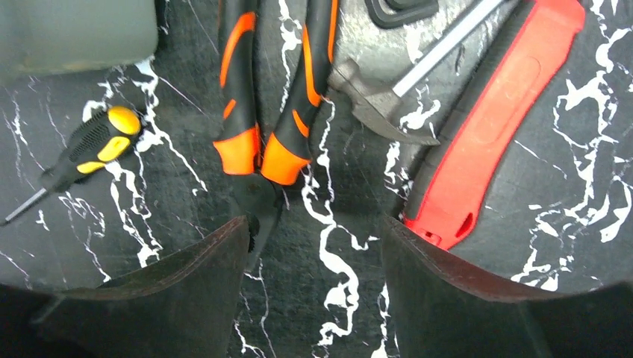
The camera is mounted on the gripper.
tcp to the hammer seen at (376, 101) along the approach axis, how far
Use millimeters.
About 54 millimeters along the axis.
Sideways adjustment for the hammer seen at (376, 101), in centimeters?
Should be 3.2 centimeters right.
